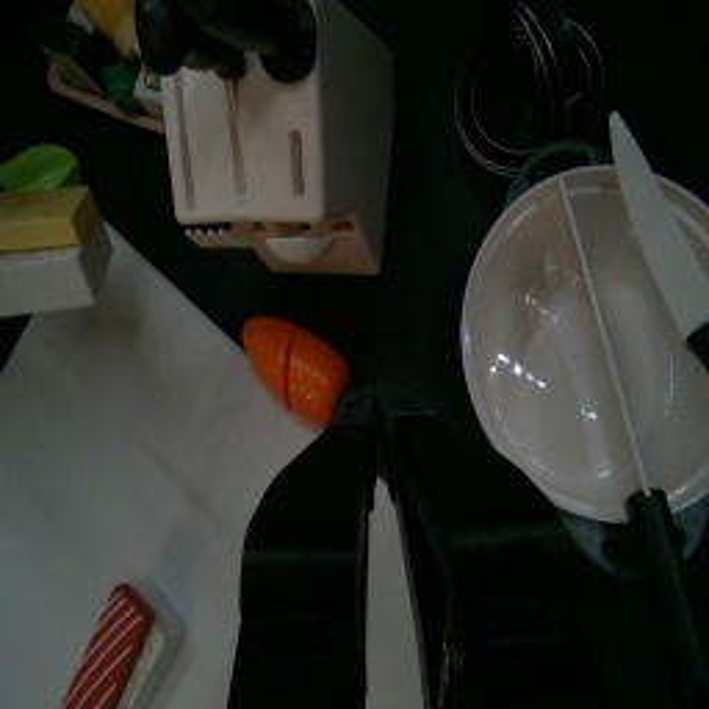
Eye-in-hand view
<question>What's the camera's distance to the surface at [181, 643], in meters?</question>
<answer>Around 0.295 m.</answer>
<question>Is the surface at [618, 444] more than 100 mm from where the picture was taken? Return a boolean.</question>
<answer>true</answer>
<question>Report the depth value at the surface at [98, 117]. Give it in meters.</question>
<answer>The depth is 0.442 m.</answer>
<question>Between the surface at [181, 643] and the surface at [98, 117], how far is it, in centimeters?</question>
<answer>Roughly 39.0 cm in a straight line.</answer>
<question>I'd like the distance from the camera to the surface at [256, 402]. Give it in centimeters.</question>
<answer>Its depth is about 31.8 cm.</answer>
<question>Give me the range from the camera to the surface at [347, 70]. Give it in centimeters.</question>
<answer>22.3 cm, roughly.</answer>
